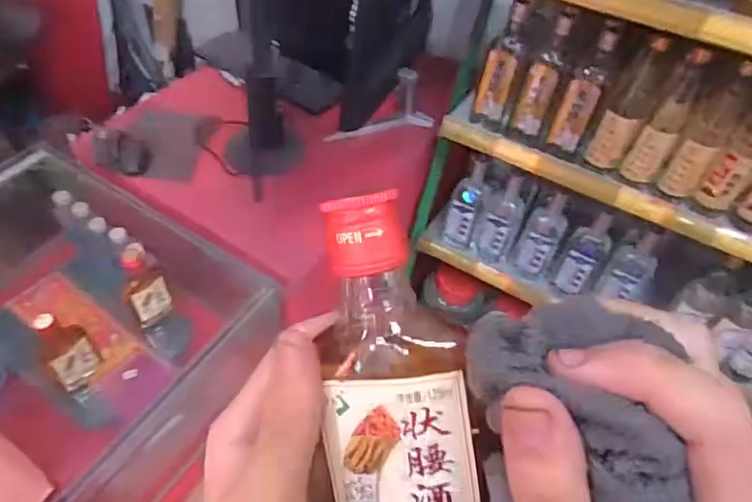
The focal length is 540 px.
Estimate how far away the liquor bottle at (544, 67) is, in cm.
98.2
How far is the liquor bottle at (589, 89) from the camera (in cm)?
95.7
